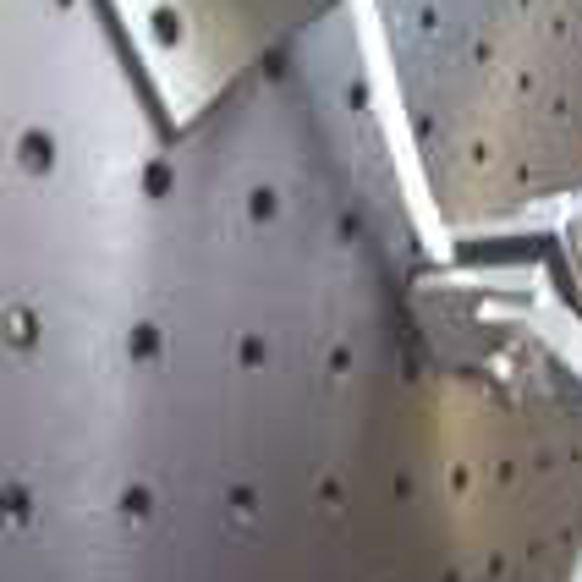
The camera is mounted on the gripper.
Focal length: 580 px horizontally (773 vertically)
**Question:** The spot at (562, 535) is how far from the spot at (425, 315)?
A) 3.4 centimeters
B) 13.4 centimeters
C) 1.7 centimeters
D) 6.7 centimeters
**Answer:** B) 13.4 centimeters

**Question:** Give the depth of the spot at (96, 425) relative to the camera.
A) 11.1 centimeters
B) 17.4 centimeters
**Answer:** A) 11.1 centimeters

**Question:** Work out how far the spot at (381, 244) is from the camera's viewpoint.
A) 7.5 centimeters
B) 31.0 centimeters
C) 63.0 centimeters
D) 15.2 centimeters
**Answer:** D) 15.2 centimeters

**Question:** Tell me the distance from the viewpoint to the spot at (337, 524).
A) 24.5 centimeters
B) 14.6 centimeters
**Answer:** B) 14.6 centimeters

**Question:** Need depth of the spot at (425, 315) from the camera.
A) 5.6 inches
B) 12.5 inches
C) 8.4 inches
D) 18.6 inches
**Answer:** A) 5.6 inches

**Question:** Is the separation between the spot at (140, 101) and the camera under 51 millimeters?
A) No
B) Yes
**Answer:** A) No

